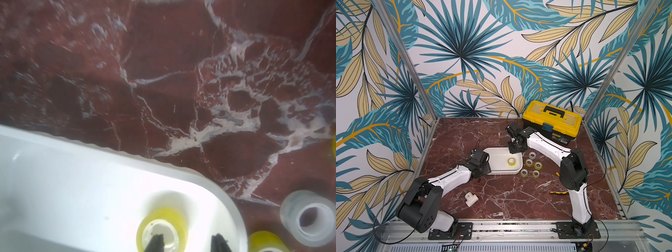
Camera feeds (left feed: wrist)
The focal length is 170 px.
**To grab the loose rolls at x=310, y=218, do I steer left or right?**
right

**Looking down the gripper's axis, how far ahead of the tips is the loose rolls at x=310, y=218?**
2.6 in

